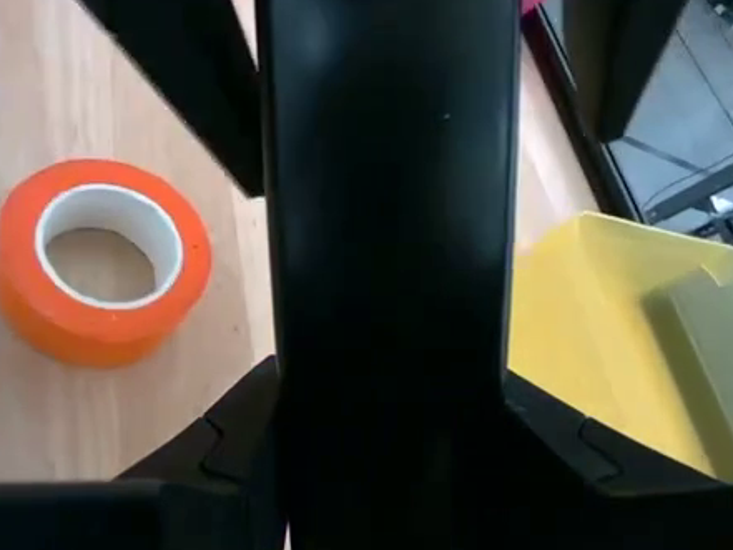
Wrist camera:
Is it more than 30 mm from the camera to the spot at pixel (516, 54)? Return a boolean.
True

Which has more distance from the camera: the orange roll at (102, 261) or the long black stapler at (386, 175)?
The orange roll

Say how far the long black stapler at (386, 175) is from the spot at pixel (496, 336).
2.7 cm

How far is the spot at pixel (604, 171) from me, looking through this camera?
42.5 cm

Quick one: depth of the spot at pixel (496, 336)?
7.6 cm

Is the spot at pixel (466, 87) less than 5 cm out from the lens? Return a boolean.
False

